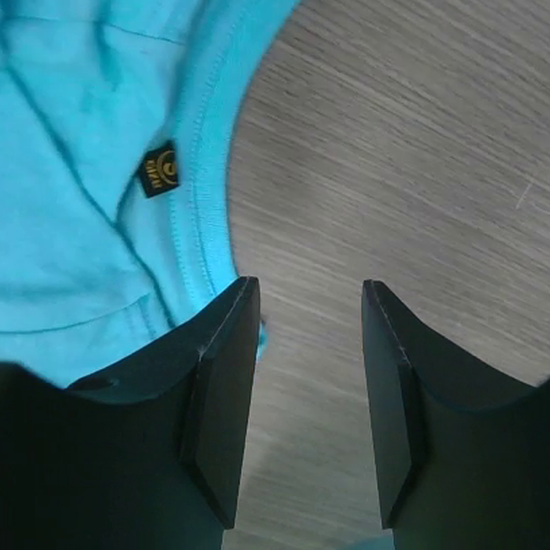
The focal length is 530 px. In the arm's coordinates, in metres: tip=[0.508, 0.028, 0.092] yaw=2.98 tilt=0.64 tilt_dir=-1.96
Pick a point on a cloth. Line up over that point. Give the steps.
Cloth: at (65, 38)
Going straight down, the gripper lands at: (280, 222)
Error right in the picture ≈ -0.078 m
Error up in the picture ≈ 0.072 m
Picture right, in the arm's axes = (cos(yaw), sin(yaw)) = (cos(2.98), sin(2.98)) = (-0.987, 0.161)
Picture up, in the arm's axes = (-sin(yaw), cos(yaw)) = (-0.161, -0.987)
Move = error right × picture right + error up × picture up = -0.078 × (-0.987, 0.161) + 0.072 × (-0.161, -0.987) = (0.065, -0.084) m
New position = tip + move = (0.508, 0.028) + (0.065, -0.084) = (0.573, -0.056) m
Length of the move = √(0.065² + (-0.084)²) = 0.106 m
Lined up before moving (within 0.02 m)? 0.106 ≥ 0.02, so no
